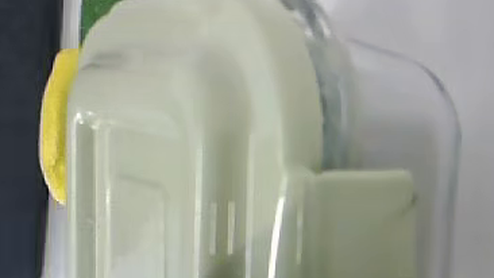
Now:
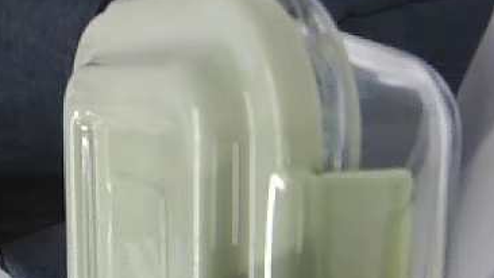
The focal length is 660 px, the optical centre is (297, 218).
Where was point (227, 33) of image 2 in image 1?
moved
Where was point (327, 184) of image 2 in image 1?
moved
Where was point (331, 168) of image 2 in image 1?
moved
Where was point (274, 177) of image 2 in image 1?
moved
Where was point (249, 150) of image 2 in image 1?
moved
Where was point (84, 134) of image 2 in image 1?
moved
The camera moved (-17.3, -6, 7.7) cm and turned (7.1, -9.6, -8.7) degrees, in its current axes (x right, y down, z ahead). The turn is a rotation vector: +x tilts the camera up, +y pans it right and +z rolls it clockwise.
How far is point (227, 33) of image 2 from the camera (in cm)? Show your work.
Same point in image 1: it moved, so can't triangulate
Estimated depth ≈ 10.7 cm
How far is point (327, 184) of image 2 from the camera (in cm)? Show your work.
Same point in image 1: it moved, so can't triangulate
Estimated depth ≈ 9.6 cm
